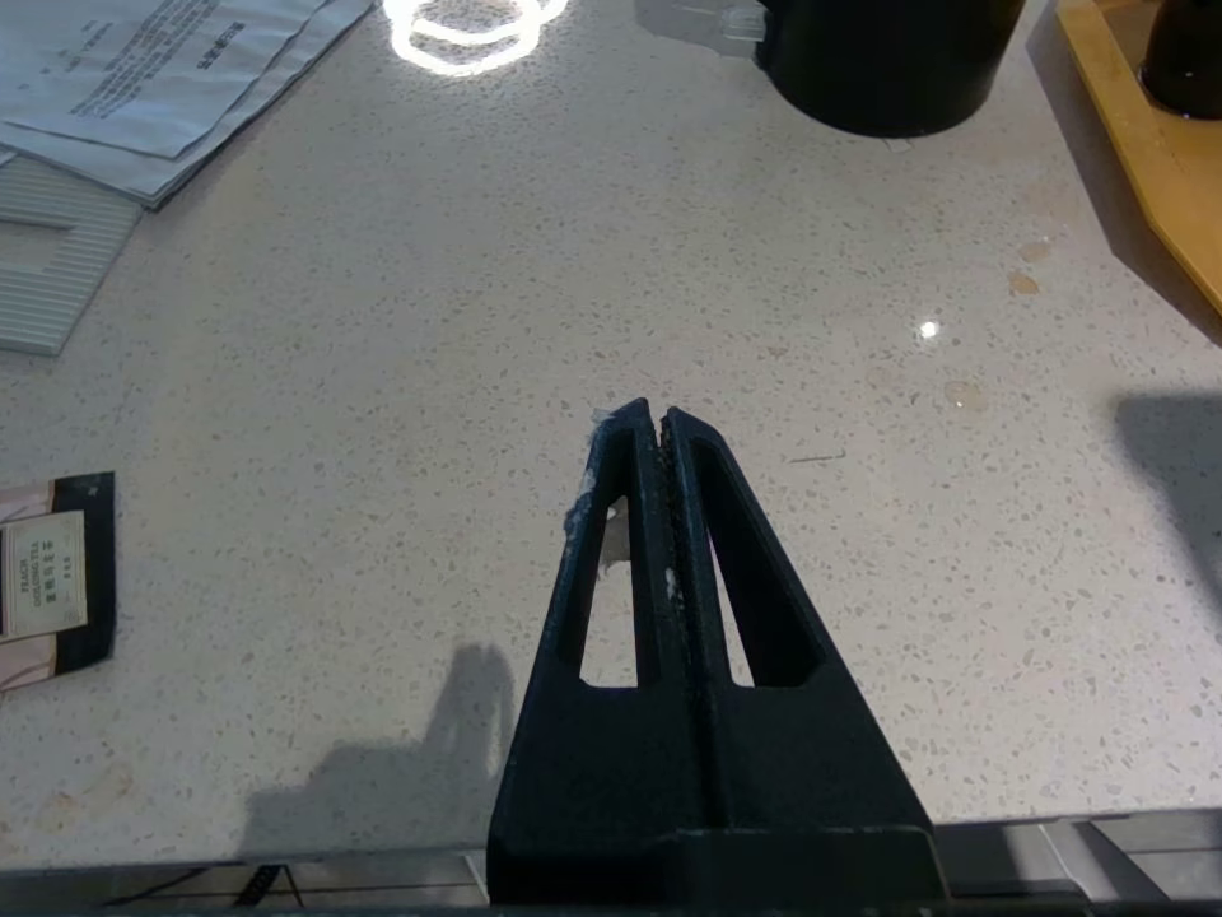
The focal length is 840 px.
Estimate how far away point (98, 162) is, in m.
0.45
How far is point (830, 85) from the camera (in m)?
0.45
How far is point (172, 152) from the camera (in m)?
0.45
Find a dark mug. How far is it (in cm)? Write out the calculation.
Position in the image: (881, 65)
Edges: (763, 68), (996, 68)
Size in the image = 996 − 763 = 233 px
Actual size ≈ 12.5 cm
Distance from the camera = focal length × actual size / size in the image = 840 × 12.5 / 233 = 45.1 cm
